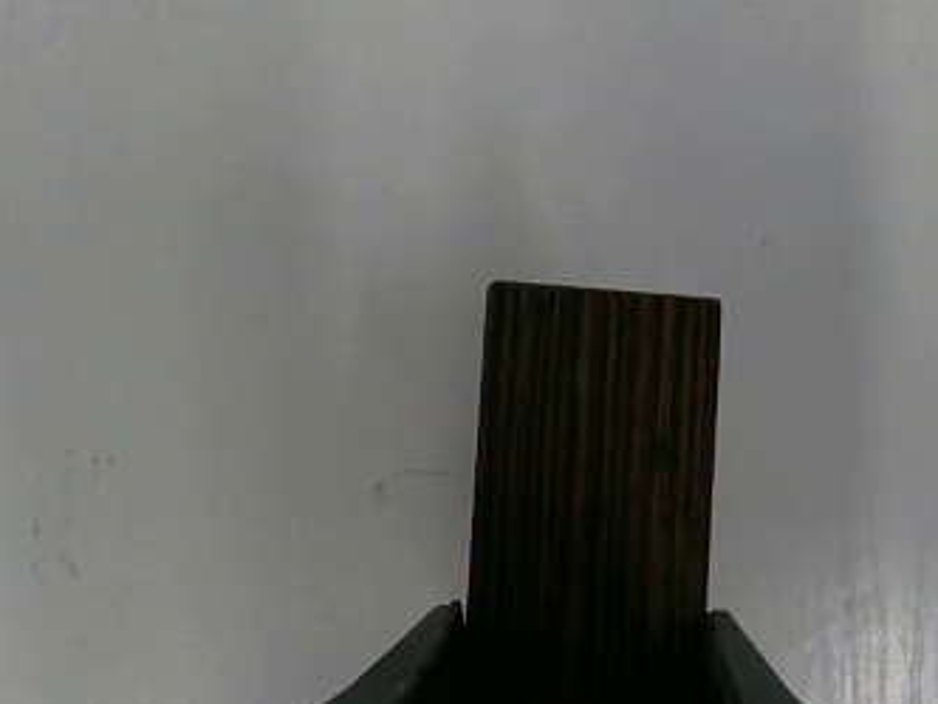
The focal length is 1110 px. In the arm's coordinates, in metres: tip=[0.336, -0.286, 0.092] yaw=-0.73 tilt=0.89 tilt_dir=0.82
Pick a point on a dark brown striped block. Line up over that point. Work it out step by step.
Dark brown striped block: pixel (589, 564)
Going straight down, the gripper lands at: (582, 633)
Offset right in the picture ~ 0.001 m
Offset up in the picture ~ 0.010 m
Picture right, in the arm's axes = (cos(yaw), sin(yaw)) = (cos(-0.73), sin(-0.73)) = (0.745, -0.667)
Picture up, in the arm's axes = (-sin(yaw), cos(yaw)) = (0.667, 0.745)
Move = offset right * picture right + offset up * picture up = 0.001 * (0.745, -0.667) + 0.010 * (0.667, 0.745) = (0.007, 0.007) m
Target = tip + move = (0.336, -0.286) + (0.007, 0.007) = (0.343, -0.279) m
Length of the move = sqrt(0.007**2 + 0.007**2) = 0.010 m
Lined up already (within 0.02 m)? 0.010 < 0.02, so yes
